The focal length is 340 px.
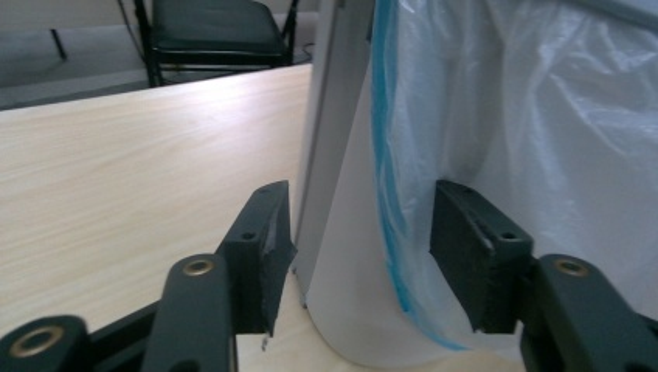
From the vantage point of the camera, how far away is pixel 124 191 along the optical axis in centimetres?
30.2

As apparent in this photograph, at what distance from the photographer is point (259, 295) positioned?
73 millimetres

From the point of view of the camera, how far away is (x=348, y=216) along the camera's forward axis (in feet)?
0.509

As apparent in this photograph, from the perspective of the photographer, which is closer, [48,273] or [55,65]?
[48,273]

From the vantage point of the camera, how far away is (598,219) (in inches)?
3.63

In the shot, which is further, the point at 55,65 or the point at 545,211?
the point at 55,65

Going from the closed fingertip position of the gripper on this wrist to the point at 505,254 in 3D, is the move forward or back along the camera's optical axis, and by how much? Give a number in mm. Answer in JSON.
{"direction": "back", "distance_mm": 44}

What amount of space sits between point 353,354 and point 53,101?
4.919 feet

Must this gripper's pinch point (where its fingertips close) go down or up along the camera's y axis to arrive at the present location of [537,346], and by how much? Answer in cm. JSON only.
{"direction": "down", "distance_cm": 2.4}

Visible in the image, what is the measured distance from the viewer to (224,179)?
0.336 m

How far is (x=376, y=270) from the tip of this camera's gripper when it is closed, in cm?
6.1

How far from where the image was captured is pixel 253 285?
73 millimetres

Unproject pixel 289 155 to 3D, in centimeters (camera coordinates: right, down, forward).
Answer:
(-4.4, -3.4, 37.7)

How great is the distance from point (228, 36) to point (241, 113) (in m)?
0.721

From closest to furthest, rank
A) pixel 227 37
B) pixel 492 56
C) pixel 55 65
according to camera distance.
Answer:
pixel 492 56
pixel 227 37
pixel 55 65

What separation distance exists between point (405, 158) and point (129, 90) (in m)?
1.542

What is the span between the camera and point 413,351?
0.212 m

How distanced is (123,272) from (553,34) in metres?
0.290

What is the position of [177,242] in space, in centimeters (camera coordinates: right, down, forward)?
(-12.6, 4.7, 27.9)

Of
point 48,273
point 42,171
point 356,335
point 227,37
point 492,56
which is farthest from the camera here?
point 227,37

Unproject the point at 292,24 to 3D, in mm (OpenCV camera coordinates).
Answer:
(-116, -512, 1058)

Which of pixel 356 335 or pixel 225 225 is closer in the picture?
pixel 356 335

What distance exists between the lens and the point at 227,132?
383 mm

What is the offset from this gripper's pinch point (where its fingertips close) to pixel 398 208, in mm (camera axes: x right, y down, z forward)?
(11, -1, -14)

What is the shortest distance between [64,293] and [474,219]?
27.9 cm

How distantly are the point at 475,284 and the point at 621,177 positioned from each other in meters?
0.056

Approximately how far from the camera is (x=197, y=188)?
321mm
